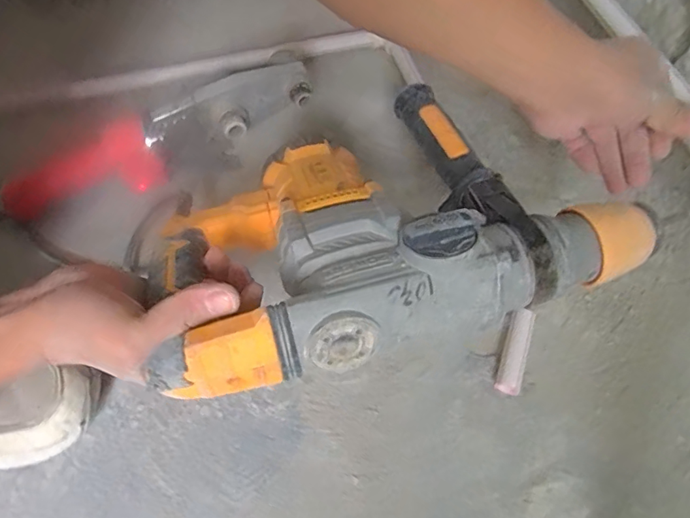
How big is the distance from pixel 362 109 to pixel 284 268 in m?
0.341

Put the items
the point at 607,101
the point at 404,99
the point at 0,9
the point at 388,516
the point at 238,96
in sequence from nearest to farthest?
the point at 607,101 → the point at 388,516 → the point at 404,99 → the point at 238,96 → the point at 0,9

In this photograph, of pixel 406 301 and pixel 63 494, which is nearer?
pixel 406 301

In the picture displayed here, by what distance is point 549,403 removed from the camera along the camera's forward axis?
16.39 inches

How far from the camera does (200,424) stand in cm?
41.7

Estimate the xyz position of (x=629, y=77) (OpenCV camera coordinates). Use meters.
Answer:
(0.194, -0.124, 0.328)

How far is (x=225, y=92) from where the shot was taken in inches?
19.67

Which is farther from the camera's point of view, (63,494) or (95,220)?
(95,220)

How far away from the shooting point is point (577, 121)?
0.339 meters

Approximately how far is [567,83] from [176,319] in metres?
0.294

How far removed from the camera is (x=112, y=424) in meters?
0.416

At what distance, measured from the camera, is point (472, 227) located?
299 mm

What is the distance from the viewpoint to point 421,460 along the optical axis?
1.307 feet

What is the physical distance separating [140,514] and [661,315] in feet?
1.565

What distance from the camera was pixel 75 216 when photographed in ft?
1.671

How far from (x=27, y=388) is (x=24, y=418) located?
22 mm

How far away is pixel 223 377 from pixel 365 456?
0.174 metres

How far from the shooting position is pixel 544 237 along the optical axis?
0.314m

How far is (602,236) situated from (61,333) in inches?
13.57

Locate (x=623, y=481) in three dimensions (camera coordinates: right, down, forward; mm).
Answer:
(223, 178, 384)

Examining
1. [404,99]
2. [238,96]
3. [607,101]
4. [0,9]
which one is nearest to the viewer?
[607,101]

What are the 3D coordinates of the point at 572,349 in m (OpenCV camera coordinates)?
(0.208, 0.083, 0.439)

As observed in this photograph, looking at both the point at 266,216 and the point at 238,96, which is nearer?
the point at 266,216
